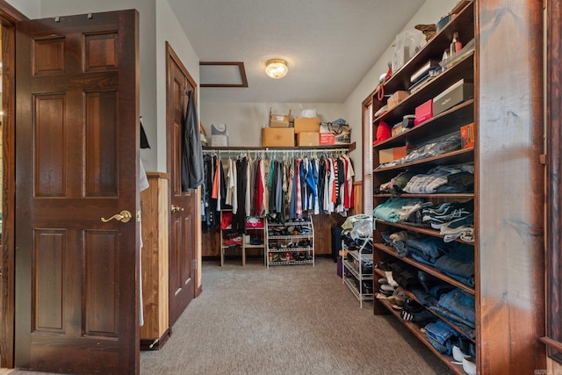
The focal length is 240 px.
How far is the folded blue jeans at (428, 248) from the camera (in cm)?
141.4
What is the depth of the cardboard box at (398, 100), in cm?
172.2
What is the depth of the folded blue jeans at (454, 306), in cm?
122.0
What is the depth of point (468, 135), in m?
1.12
